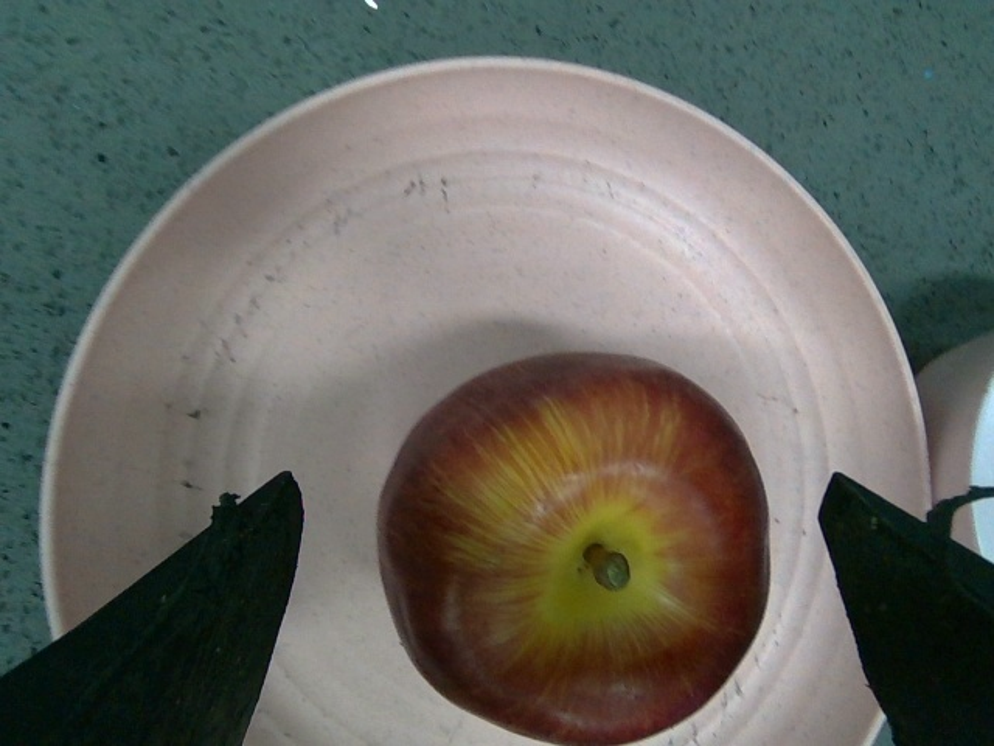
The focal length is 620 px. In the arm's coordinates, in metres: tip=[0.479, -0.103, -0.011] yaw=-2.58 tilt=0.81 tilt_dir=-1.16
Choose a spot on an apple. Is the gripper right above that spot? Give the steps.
Apple: pixel (575, 532)
Where the gripper would land: (555, 495)
Error right in the picture ~ 0.005 m
Error up in the picture ~ -0.005 m
Picture right, in the arm's axes = (cos(yaw), sin(yaw)) = (cos(-2.58), sin(-2.58)) = (-0.846, -0.533)
Picture up, in the arm's axes = (-sin(yaw), cos(yaw)) = (0.533, -0.846)
Move = error right * picture right + error up * picture up = 0.005 * (-0.846, -0.533) + (-0.005) * (0.533, -0.846) = (-0.007, 0.002) m
Target = tip + move = (0.479, -0.103) + (-0.007, 0.002) = (0.472, -0.101) m
Length of the move = sqrt((-0.007)**2 + 0.002**2) = 0.007 m
Lined up (within 0.02 m)? 0.007 < 0.02, so yes
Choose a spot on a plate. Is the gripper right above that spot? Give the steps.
Plate: pixel (440, 221)
Where the gripper would land: (555, 495)
Error right in the picture ~ -0.017 m
Error up in the picture ~ 0.082 m
Picture right, in the arm's axes = (cos(yaw), sin(yaw)) = (cos(-2.58), sin(-2.58)) = (-0.846, -0.533)
Picture up, in the arm's axes = (-sin(yaw), cos(yaw)) = (0.533, -0.846)
Move = error right * picture right + error up * picture up = -0.017 * (-0.846, -0.533) + 0.082 * (0.533, -0.846) = (0.058, -0.060) m
Target = tip + move = (0.479, -0.103) + (0.058, -0.060) = (0.537, -0.163) m
Length of the move = sqrt(0.058**2 + (-0.060)**2) = 0.083 m
Lined up (within 0.02 m)? 0.083 >= 0.02, so no
